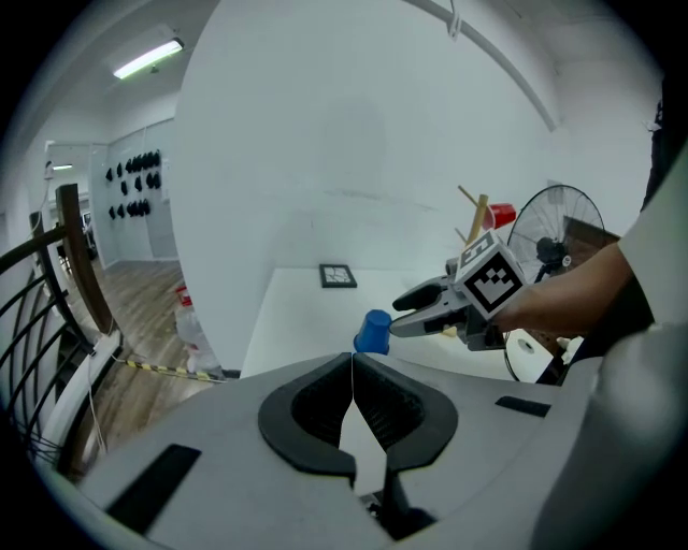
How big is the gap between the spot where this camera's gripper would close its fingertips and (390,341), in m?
0.260

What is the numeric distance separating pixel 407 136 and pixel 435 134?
0.136m

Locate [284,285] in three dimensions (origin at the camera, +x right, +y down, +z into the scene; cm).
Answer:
(-19.6, 3.3, 48.1)

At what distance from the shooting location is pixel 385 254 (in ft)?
2.166

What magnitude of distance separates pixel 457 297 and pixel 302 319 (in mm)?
312

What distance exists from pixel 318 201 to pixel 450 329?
558 millimetres

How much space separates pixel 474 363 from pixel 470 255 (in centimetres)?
28.5

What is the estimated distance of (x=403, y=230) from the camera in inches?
24.87

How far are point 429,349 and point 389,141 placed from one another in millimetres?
654

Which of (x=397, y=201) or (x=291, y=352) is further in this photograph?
(x=397, y=201)

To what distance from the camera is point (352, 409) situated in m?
0.199

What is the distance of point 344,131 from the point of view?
0.429 metres

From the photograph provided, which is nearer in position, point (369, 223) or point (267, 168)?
point (267, 168)

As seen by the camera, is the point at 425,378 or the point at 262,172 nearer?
the point at 425,378

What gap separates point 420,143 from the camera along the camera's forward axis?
484 mm

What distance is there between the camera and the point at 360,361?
0.097 metres

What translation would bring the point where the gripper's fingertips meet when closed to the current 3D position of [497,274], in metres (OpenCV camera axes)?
(0.149, -0.053, 0.025)

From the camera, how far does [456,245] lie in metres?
0.723

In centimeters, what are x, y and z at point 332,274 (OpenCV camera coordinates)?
(-5.3, 0.0, 56.6)

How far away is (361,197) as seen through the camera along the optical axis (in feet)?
1.782

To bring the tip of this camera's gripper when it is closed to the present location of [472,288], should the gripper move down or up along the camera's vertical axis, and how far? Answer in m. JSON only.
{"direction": "up", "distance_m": 0.038}

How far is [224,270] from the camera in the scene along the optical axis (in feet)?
1.769

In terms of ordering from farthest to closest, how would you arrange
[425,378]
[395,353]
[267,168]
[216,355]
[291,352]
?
[216,355]
[267,168]
[395,353]
[291,352]
[425,378]

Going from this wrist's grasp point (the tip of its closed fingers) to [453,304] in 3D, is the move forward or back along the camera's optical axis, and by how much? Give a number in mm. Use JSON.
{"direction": "forward", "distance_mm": 76}

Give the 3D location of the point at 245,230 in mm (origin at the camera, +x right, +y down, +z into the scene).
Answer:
(-355, -153, 502)

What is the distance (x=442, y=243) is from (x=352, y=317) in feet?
1.931

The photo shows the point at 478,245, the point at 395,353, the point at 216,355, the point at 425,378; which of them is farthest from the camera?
the point at 216,355
